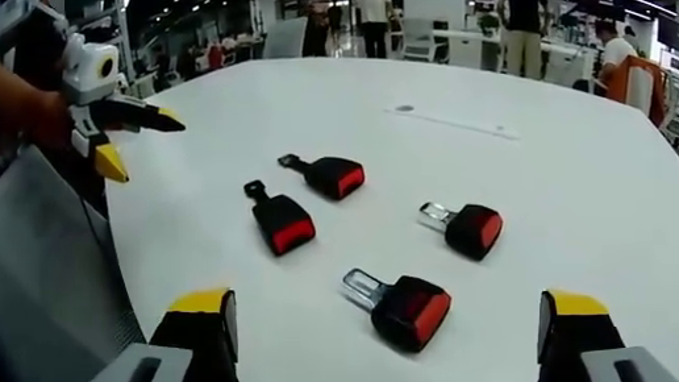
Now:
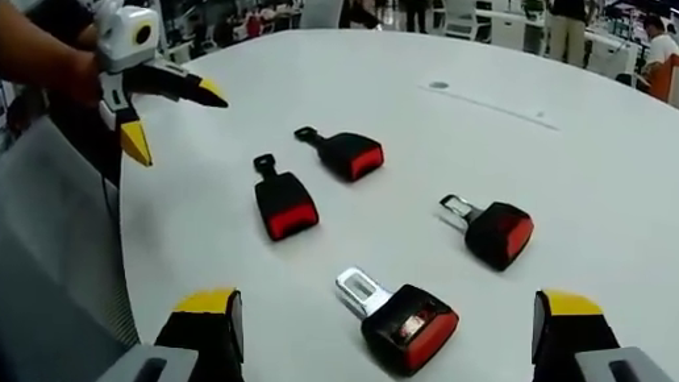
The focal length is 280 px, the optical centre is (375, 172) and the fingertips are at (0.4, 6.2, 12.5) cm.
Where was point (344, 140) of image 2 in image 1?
[326, 163]
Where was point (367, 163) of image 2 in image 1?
[351, 183]
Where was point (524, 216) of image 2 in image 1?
[493, 213]
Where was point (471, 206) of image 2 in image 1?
[447, 210]
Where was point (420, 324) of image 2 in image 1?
[421, 305]
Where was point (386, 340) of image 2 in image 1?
[395, 322]
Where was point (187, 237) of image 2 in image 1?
[190, 259]
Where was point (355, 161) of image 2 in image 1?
[341, 181]
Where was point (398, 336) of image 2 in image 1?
[405, 317]
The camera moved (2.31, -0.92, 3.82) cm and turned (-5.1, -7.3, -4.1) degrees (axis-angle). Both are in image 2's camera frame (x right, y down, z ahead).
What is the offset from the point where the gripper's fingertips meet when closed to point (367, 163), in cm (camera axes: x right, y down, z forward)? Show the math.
Match in image 1: (351, 183)
Lens distortion: small
Without the rotation = (351, 183) rotated by (5.1, 7.3, 4.1) degrees = (387, 158)
Parallax in x = 387 - 367 = 20 px
Pixels from centre = 387 - 375 = 12 px
Depth = (focal length * move right - pixels from centre * move ahead) / parallax = (280 * 2.31 - 12 * 3.82) / 20 = (646.8 - 45.84) / 20 = 600.96 / 20 = 30.0 cm
Right of the camera = (x - centre x) * depth / focal length = (367 - 375) * 30.0 / 280 = -0.9 cm
Down from the camera = (y - centre y) * depth / focal length = (163 - 172) * 30.0 / 280 = -1.0 cm
From the fingertips = (right, down, depth) - fingertips = (-0.9, -1.0, 30.0) - (0.4, 6.2, 12.5) = (-1.3, -7.2, 17.5) cm
Between the fingers? no
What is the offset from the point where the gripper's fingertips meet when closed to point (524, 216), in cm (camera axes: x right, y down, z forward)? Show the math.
Match in image 1: (493, 213)
Lens distortion: too large to triangulate
Depth ≈ 21.0 cm
Right of the camera ≈ 12.5 cm
Down from the camera ≈ 3.7 cm
From the fingertips = (right, down, depth) - fingertips = (12.5, 3.7, 21.0) - (0.4, 6.2, 12.5) = (12.1, -2.5, 8.5) cm
Between the fingers? no
